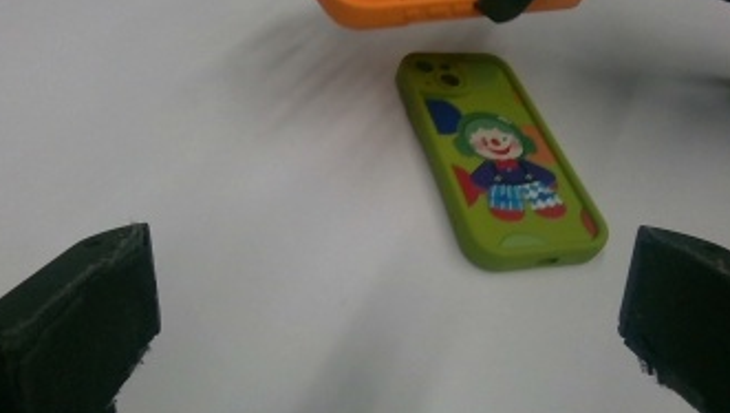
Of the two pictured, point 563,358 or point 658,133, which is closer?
point 563,358

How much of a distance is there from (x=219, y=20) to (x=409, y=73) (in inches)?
5.06

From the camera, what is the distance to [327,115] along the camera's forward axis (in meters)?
0.270

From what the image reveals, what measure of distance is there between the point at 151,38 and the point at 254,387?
0.720ft

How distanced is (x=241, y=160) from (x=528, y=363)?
0.532 feet

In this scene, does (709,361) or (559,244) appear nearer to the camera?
(709,361)

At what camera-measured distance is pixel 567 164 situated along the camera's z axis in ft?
0.854

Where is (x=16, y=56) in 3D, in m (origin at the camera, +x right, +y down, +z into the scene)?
(-0.193, -0.083, 0.256)

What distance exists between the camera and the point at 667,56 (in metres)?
0.379

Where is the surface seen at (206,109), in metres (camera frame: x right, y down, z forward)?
(-0.087, -0.053, 0.257)

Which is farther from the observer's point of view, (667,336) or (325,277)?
(325,277)

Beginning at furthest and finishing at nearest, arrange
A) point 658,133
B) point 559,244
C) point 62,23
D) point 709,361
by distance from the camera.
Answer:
1. point 658,133
2. point 62,23
3. point 559,244
4. point 709,361

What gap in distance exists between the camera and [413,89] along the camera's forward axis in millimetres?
279

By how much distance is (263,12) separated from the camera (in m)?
0.321

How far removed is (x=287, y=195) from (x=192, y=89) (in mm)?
90

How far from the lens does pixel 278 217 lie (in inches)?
8.76

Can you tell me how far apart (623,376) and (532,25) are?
0.268 meters

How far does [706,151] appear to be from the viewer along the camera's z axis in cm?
31.5

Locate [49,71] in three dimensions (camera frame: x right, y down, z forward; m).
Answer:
(-0.172, -0.073, 0.253)

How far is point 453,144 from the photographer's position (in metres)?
0.257

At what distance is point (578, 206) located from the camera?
0.246 metres

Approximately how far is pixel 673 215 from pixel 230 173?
0.796 feet

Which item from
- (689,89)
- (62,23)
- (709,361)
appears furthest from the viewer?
(689,89)
